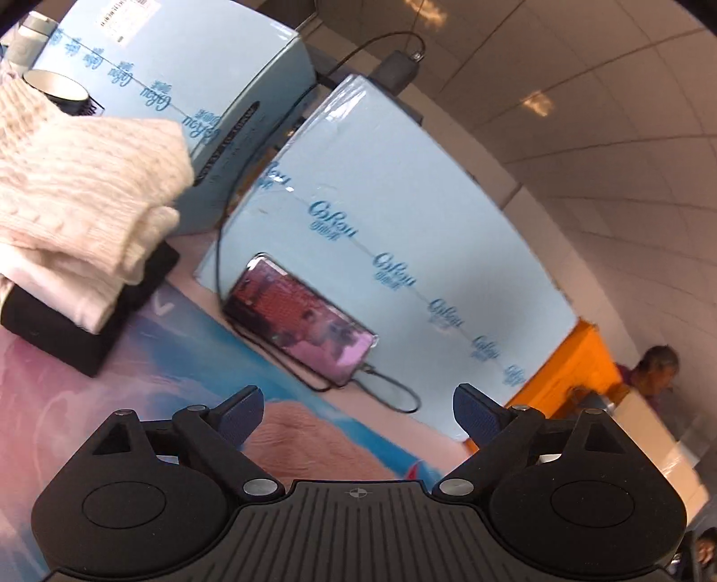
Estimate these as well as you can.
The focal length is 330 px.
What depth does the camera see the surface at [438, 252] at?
In this image, the depth of the surface at [438, 252] is roughly 36.2 centimetres.
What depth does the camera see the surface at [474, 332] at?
In this image, the depth of the surface at [474, 332] is roughly 41.2 centimetres.
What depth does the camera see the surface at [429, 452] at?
In this image, the depth of the surface at [429, 452] is roughly 39.3 centimetres.
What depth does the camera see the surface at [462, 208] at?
In this image, the depth of the surface at [462, 208] is roughly 34.7 centimetres.
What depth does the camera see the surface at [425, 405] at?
In this image, the depth of the surface at [425, 405] is roughly 44.5 centimetres.
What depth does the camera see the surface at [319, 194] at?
In this image, the depth of the surface at [319, 194] is roughly 31.6 centimetres.
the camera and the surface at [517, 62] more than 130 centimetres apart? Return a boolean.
true
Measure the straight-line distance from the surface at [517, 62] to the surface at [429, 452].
A straight line from the surface at [517, 62] to the surface at [429, 452] would be 274.6 centimetres long.
